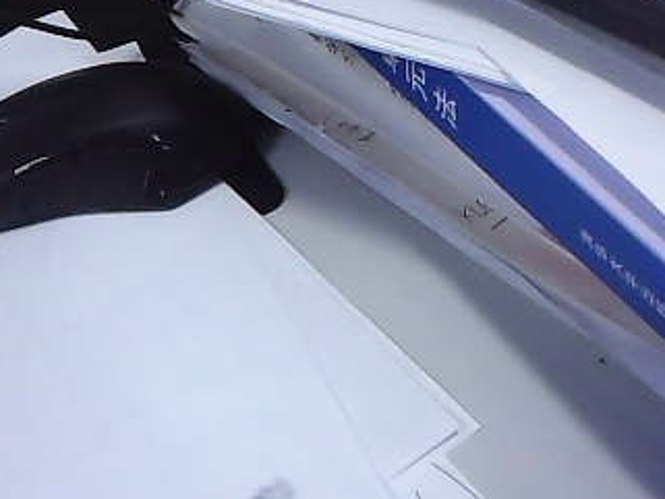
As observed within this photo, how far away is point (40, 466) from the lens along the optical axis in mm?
263

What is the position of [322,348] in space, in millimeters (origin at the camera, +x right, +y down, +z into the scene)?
(-3, 29, 281)

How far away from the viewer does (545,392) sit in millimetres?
260

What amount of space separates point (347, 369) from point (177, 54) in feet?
0.621

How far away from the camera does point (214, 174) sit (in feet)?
1.130

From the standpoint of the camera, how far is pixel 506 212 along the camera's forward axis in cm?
29.7

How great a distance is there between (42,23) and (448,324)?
0.872ft

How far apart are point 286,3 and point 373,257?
87mm

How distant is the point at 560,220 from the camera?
0.233m

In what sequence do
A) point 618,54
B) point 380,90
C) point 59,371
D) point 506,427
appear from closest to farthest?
point 618,54
point 506,427
point 59,371
point 380,90

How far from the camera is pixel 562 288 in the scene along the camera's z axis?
0.919 ft

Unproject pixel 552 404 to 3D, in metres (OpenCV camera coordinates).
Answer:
(0.058, 0.041, 0.257)

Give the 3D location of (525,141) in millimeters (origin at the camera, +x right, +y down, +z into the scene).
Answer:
(47, -26, 230)

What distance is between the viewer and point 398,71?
0.277 metres

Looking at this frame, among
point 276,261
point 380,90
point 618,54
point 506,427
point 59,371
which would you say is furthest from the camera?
point 380,90

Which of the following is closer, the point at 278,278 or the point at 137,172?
the point at 278,278

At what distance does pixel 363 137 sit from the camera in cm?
33.7

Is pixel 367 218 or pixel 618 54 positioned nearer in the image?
pixel 618 54

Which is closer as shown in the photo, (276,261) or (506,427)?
(506,427)

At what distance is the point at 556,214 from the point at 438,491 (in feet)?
0.245

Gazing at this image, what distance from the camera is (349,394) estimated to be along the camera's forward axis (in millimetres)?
268

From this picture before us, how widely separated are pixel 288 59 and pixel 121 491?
19.1 centimetres

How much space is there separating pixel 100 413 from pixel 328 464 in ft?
0.227
